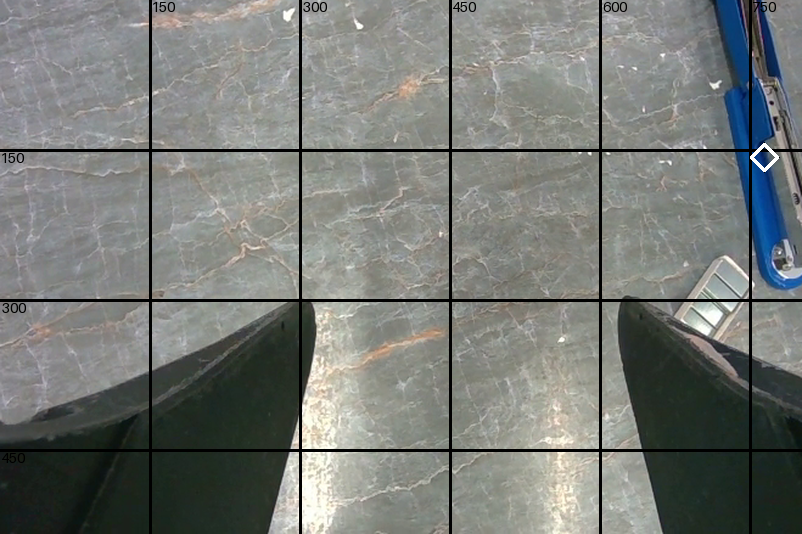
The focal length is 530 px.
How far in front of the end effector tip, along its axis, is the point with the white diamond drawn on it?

20.7 centimetres

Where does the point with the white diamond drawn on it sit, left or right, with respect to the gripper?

Right

